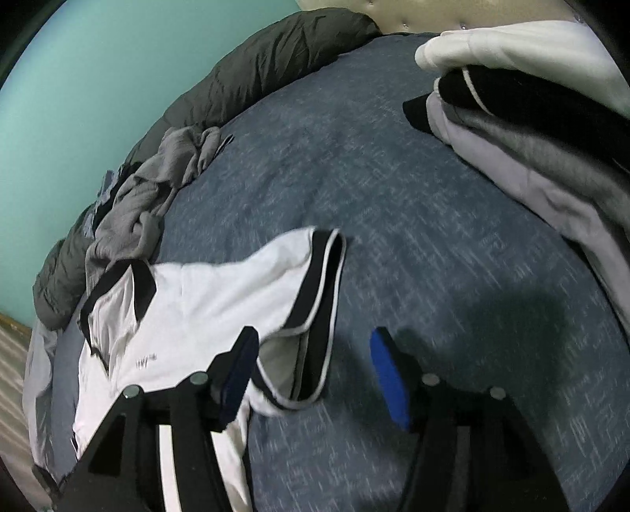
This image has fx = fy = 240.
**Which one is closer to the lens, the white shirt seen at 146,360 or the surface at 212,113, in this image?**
white shirt seen at 146,360

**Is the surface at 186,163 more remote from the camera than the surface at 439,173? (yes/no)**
Yes

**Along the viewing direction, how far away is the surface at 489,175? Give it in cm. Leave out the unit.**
14.6

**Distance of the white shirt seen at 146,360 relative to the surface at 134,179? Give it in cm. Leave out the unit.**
45.1

